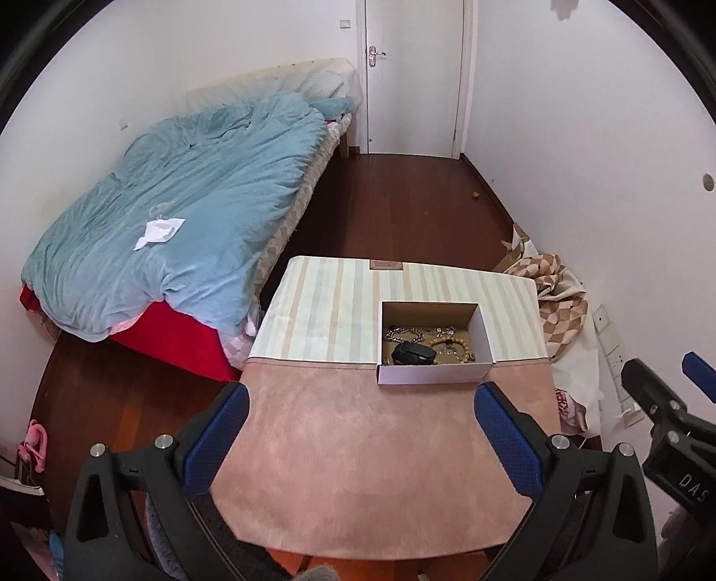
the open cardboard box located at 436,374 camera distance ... 1.3 ft
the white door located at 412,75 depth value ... 5.4 ft
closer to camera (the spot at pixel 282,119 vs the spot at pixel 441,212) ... The spot at pixel 282,119
